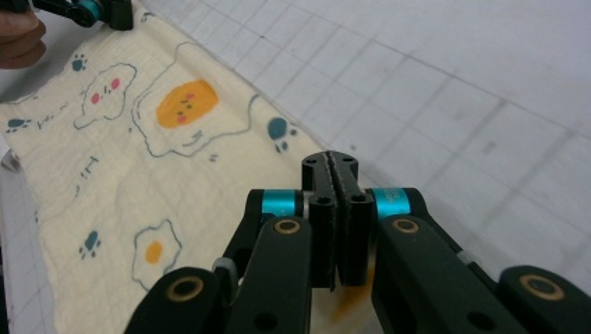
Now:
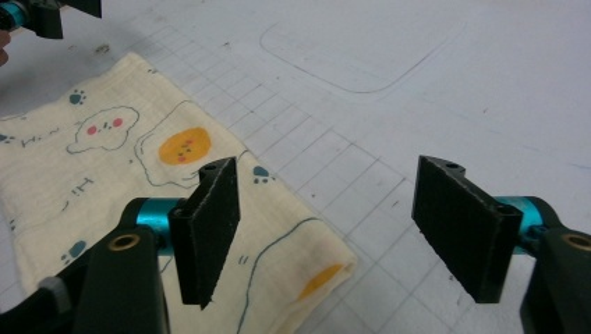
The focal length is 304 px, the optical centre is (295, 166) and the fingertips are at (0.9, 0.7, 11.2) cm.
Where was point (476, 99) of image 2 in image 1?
out of view
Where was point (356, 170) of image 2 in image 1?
[416, 98]
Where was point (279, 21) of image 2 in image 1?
out of view
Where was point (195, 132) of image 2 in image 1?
[197, 83]
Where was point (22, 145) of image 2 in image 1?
[39, 127]
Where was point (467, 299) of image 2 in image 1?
out of view
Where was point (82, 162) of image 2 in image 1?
[89, 137]
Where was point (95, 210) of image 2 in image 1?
[103, 194]
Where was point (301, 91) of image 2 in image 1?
out of view
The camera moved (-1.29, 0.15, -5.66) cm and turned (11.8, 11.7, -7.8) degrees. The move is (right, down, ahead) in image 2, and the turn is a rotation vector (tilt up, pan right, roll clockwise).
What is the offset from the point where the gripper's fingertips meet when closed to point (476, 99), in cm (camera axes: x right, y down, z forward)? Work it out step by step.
In image 1: out of view, so can't triangulate
Depth ≈ 19.0 cm
Right of the camera = (x - centre x) × depth / focal length = (476 - 295) × 19.0 / 304 = 11.3 cm
Down from the camera = (y - centre y) × depth / focal length = (99 - 166) × 19.0 / 304 = -4.2 cm
From the fingertips = (right, down, depth) - fingertips = (11.3, -4.2, 19.0) - (0.9, 0.7, 11.2) = (10.4, -4.9, 7.8) cm
Would the fingertips close on that exact spot? no
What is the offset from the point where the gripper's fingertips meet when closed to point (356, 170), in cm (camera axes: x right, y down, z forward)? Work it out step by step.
In image 1: (416, 98)
Lens distortion: small
Without the rotation = (416, 98) rotated by (-11.8, -11.7, 7.8) degrees = (350, 175)
Shift in x = 350 - 356 = -6 px, too small to triangulate
Depth ≈ 17.6 cm
Right of the camera = (x - centre x) × depth / focal length = (356 - 295) × 17.6 / 304 = 3.5 cm
Down from the camera = (y - centre y) × depth / focal length = (170 - 166) × 17.6 / 304 = 0.2 cm
From the fingertips = (right, down, depth) - fingertips = (3.5, 0.2, 17.6) - (0.9, 0.7, 11.2) = (2.6, -0.5, 6.4) cm
Would the fingertips close on that exact spot? no
